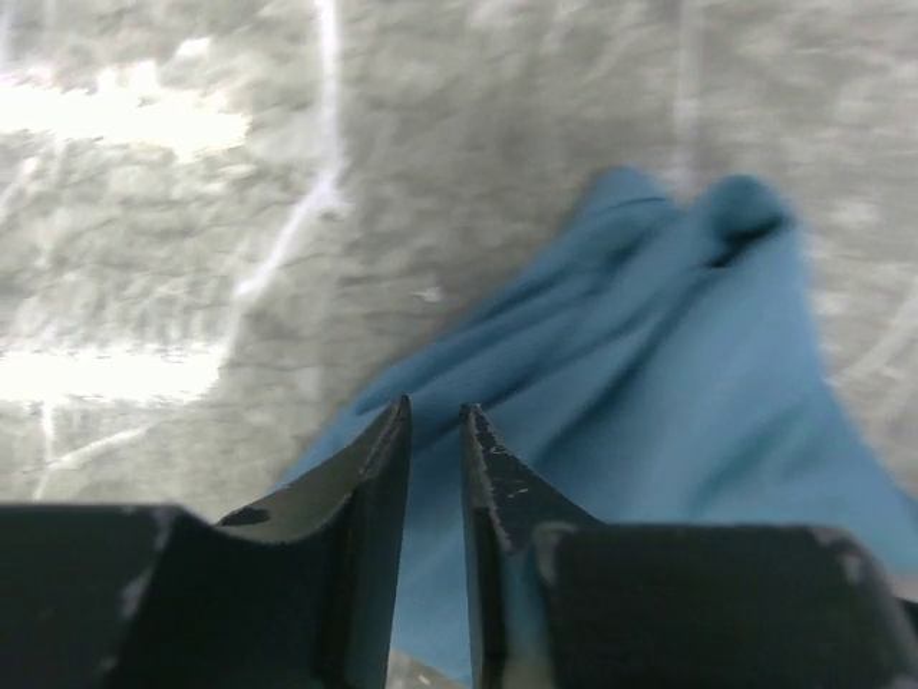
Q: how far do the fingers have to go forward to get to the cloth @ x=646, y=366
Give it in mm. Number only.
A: 24
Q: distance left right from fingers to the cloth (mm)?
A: 64 right
